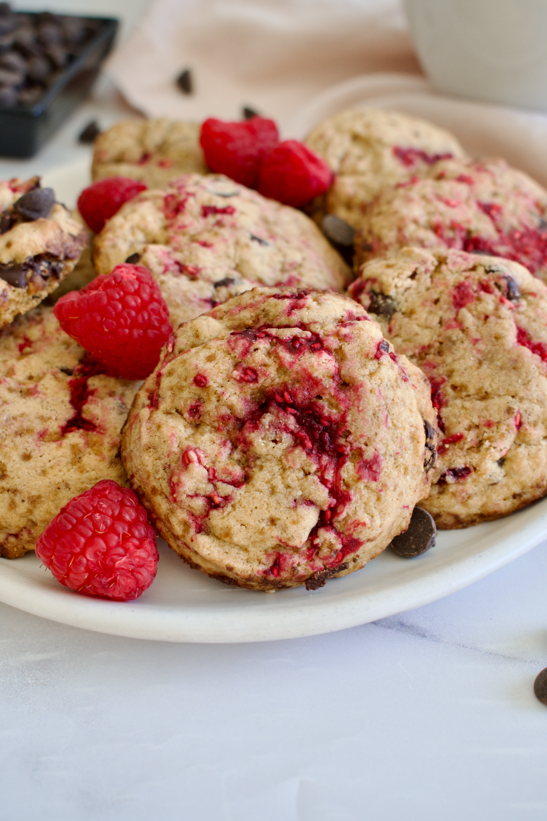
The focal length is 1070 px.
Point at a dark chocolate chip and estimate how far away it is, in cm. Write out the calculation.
Pixel: (416, 535)
Endpoints: (401, 556), (430, 515)
Size in pixels = √((430 − 401)² + (556 − 515)²) = 50 px
True size ≈ 1.1 cm
Distance from the camera = focal length × true size / size in pixels = 1070 × 1.1 / 50 = 23.5 cm
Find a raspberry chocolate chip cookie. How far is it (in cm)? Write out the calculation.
Pixel: (281, 441)
Endpoints: (146, 505), (419, 372)
Size in pixels = √((419 − 146)² + (505 − 372)²) = 304 px
True size ≈ 6.1 cm
Distance from the camera = focal length × true size / size in pixels = 1070 × 6.1 / 304 = 21.5 cm
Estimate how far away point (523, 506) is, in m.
0.23
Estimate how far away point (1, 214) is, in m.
0.25
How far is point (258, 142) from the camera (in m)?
0.30
